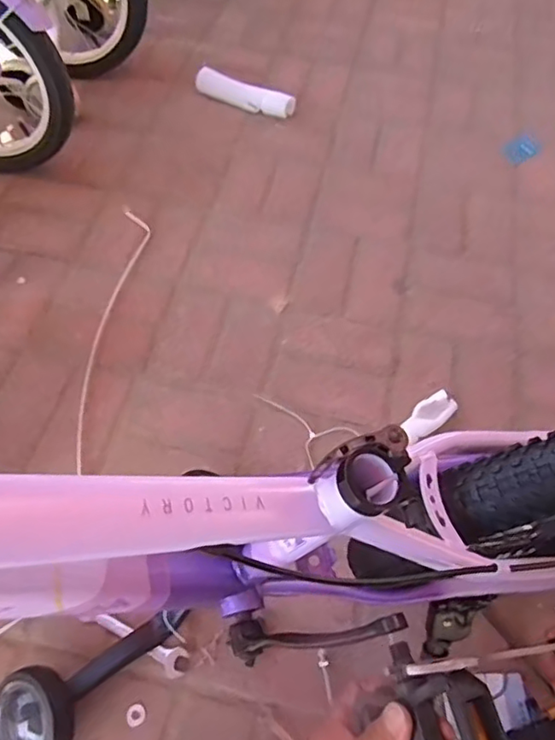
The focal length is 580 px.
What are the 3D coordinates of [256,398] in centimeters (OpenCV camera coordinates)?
(-3.3, 4.5, 92.5)

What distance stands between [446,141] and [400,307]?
49.9cm

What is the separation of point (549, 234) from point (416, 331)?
1.260ft

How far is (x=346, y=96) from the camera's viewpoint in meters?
1.337

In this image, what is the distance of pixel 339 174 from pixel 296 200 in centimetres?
12.4

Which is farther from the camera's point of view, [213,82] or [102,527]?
[213,82]

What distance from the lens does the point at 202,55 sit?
138.7 centimetres

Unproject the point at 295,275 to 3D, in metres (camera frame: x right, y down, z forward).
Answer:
(0.032, -0.170, 1.051)

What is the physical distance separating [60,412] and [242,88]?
0.819 metres

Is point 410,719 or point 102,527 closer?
point 102,527

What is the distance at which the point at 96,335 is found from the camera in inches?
38.12

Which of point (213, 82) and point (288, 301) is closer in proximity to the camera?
point (288, 301)

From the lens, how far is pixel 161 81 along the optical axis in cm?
135.5

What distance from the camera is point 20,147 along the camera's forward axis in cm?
110.1

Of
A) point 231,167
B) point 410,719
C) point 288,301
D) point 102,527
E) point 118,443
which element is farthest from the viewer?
point 231,167

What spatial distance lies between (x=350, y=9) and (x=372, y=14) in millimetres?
62

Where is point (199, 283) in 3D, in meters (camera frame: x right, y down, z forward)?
(-0.140, -0.156, 1.048)

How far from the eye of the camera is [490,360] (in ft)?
3.213

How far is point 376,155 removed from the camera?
1249 mm

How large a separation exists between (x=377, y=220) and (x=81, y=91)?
73.6cm

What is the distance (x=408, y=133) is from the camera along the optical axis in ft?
4.243

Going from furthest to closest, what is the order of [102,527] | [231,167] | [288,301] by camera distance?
[231,167] > [288,301] > [102,527]

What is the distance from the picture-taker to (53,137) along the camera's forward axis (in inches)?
42.40
